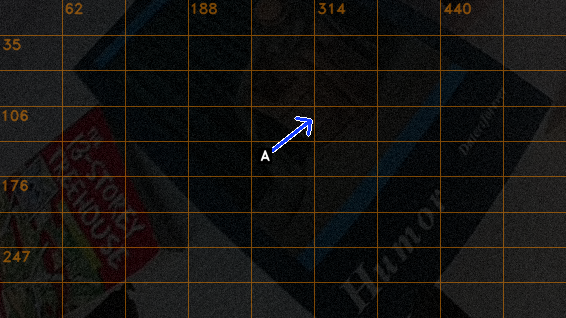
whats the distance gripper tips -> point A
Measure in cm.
13.8 cm
